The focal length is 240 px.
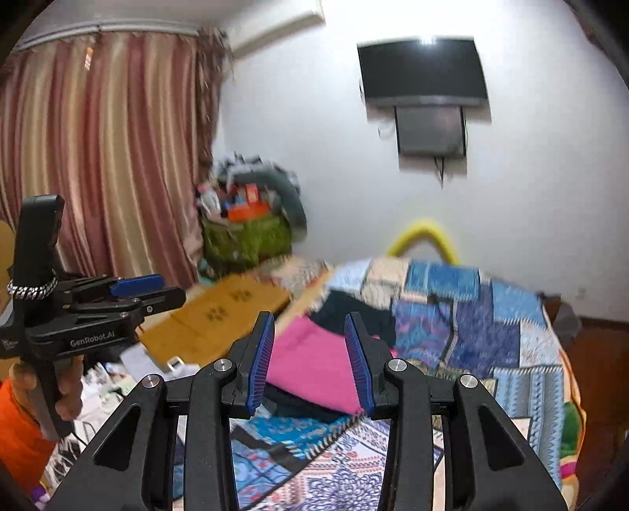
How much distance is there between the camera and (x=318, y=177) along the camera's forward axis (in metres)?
1.645

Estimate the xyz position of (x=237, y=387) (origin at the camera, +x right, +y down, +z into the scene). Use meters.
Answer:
(-0.023, 0.042, 0.071)

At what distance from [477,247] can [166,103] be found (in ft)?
8.039

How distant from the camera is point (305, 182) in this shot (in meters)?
1.722

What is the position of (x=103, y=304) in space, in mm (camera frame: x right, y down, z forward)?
(-141, 30, 122)

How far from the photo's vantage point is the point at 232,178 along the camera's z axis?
1728 millimetres

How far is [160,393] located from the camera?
0.195 feet

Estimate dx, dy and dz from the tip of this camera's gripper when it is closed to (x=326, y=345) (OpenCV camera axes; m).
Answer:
(0.036, 0.132, 0.336)

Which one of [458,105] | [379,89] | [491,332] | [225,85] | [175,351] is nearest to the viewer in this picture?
[491,332]

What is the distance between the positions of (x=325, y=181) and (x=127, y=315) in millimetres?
1634

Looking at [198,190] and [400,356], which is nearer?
[400,356]

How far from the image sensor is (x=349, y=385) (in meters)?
0.355

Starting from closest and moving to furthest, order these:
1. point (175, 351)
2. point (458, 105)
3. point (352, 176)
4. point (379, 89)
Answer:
point (175, 351) < point (458, 105) < point (379, 89) < point (352, 176)

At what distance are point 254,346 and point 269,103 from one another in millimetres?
1999

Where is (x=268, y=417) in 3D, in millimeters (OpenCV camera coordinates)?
(-80, 320, 418)

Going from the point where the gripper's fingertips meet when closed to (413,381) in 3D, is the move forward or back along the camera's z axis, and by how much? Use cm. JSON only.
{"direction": "back", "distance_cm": 6.2}

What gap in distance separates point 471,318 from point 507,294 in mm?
173

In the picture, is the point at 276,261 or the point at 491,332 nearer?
the point at 491,332

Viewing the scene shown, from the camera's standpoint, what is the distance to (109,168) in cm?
109.6

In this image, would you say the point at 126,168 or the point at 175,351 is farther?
the point at 126,168

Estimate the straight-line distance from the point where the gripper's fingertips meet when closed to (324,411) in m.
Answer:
0.307

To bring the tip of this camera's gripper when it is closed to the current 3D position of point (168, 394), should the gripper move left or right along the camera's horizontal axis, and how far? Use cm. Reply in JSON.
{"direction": "left", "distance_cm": 4.9}

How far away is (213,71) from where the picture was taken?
1581 millimetres

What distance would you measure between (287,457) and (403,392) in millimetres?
312

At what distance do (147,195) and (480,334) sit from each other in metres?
1.911

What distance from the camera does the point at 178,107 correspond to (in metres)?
1.498

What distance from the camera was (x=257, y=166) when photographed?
168.9cm
